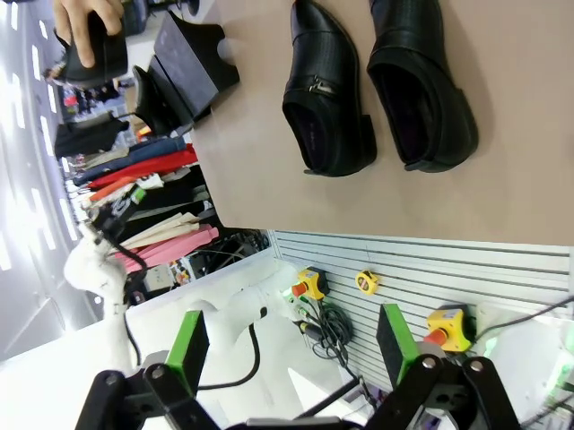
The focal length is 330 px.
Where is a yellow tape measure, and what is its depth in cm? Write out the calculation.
Position in the image: (368, 282)
Endpoints: (358, 273), (375, 289)
Size in pixels = sqrt((375 - 358)**2 + (289 - 273)**2) = 23 px
Real size ~ 5.8 cm
Depth = focal length * real size / size in pixels = 330 * 5.8 / 23 = 83.2 cm
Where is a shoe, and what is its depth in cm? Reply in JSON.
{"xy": [405, 60], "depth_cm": 25.5}
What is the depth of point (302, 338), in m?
1.356
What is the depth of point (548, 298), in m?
0.391
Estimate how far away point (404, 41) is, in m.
0.256
